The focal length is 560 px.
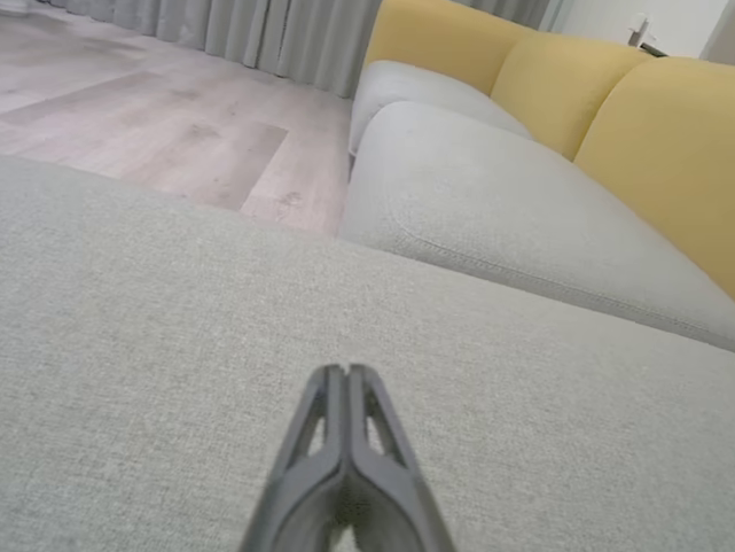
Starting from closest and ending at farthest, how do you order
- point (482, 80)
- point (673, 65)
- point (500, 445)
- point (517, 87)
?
1. point (500, 445)
2. point (673, 65)
3. point (517, 87)
4. point (482, 80)

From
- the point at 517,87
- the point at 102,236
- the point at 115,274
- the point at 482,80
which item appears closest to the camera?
the point at 115,274

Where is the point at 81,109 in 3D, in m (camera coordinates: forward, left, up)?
(1.793, 0.908, 0.528)

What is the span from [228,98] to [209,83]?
0.267m

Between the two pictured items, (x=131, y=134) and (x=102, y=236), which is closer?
(x=102, y=236)

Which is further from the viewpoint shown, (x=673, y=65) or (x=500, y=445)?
(x=673, y=65)

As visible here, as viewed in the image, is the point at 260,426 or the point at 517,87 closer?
the point at 260,426

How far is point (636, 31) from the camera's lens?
2200 millimetres

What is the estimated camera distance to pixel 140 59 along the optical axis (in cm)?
276.6

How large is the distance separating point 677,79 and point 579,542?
1.386 meters

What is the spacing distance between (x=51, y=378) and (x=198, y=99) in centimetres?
235.7

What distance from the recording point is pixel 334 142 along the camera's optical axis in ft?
7.931

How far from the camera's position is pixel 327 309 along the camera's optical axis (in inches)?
13.06

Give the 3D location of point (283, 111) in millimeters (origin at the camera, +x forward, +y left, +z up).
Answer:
(2644, 386, 745)

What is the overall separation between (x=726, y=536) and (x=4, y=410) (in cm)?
32.0

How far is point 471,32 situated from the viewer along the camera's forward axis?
8.794 feet

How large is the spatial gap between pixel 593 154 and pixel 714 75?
37.4 cm

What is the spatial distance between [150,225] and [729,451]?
1.274ft

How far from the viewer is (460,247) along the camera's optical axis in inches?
26.23

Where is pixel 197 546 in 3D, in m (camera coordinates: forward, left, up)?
(0.174, 0.056, -0.090)

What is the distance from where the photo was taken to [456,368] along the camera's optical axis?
0.313 metres

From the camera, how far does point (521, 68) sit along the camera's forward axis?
2417 mm

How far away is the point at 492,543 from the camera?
0.696 feet
